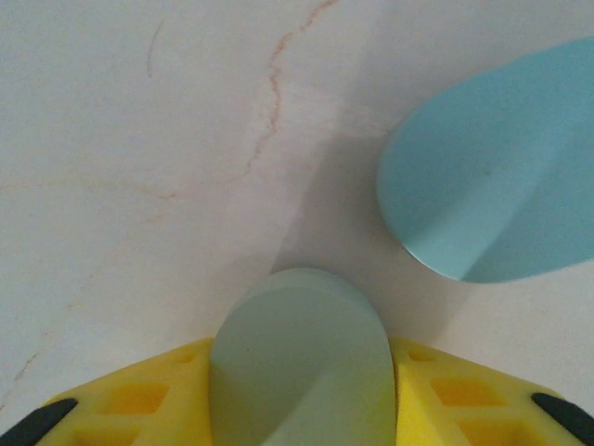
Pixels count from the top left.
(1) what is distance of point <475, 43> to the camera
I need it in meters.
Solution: Approx. 0.087 m
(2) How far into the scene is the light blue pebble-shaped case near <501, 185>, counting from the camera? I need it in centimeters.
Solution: Approx. 6.6 cm
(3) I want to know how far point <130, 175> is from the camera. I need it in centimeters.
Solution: Approx. 10.0 cm
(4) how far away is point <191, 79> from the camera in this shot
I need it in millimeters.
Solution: Approx. 95 mm
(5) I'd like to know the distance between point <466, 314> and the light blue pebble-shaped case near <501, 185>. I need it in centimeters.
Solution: Approx. 4.2 cm
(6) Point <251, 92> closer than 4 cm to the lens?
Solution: No
